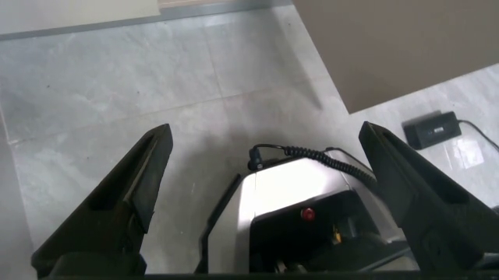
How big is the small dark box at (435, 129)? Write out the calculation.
Real size ≈ 19.2 cm
Opposite edges: (407, 139), (457, 122)
Size in the image = √((457 - 407)² + (139 - 122)²) = 53 px
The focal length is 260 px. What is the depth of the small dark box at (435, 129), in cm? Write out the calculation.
Distance = focal length · real size / size in the image = 260 · 19.2 / 53 = 94.2 cm
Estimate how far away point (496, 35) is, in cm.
38.2
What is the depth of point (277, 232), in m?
0.531
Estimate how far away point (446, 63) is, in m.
0.454
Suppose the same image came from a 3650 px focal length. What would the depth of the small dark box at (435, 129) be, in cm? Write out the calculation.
Distance = focal length · real size / size in the image = 3650 · 19.2 / 53 = 1322.3 cm
